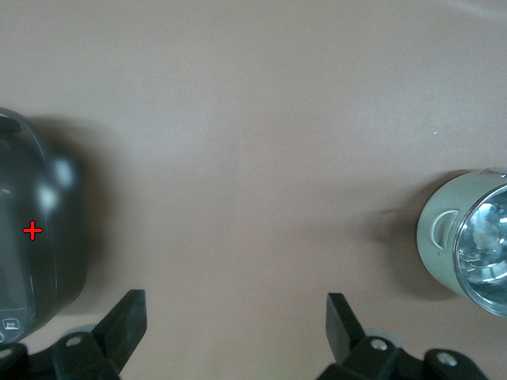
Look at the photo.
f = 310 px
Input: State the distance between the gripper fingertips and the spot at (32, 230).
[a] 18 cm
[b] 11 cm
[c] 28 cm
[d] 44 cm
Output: d
